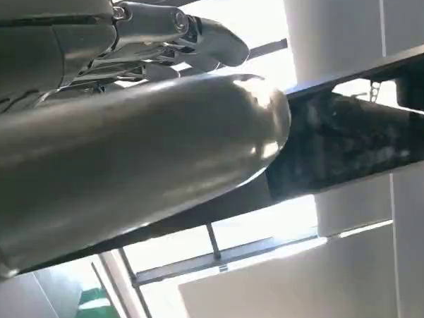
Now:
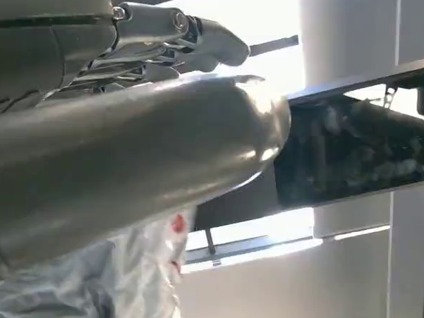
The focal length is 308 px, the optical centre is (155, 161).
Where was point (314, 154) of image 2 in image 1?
[299, 147]
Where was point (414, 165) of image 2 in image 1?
[392, 152]
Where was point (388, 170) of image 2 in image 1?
[368, 159]
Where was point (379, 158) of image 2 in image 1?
[359, 147]
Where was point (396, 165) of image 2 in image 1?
[376, 153]
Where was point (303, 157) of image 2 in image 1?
[289, 151]
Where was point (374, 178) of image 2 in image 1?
[356, 166]
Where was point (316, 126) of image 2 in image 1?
[298, 121]
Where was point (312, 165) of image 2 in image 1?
[298, 157]
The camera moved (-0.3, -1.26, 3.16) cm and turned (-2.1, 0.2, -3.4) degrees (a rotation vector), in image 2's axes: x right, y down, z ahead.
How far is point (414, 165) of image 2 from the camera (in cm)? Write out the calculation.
In image 1: (392, 152)
Lens distortion: small
Without the rotation = (392, 152) rotated by (2.1, -0.2, 3.4) degrees = (391, 155)
Shift in x = 391 − 414 = -23 px
Pixels from centre = 391 − 155 = 236 px
Depth = (focal length × move right − pixels from centre × move ahead) ÷ shift = (308 × (-0.3) − 236 × 3.16) ÷ (-23) = (-92.4 − 745.76) ÷ (-23) = -838.16 ÷ (-23) = 36.4 cm
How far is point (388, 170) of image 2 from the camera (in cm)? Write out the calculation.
In image 1: (368, 159)
Lens distortion: small
Without the rotation = (368, 159) rotated by (2.1, -0.2, 3.4) degrees = (367, 160)
Shift in x = 367 − 388 = -21 px
Pixels from centre = 367 − 155 = 212 px
Depth = (focal length × move right − pixels from centre × move ahead) ÷ shift = (308 × (-0.3) − 212 × 3.16) ÷ (-21) = (-92.4 − 669.92) ÷ (-21) = -762.32 ÷ (-21) = 36.3 cm
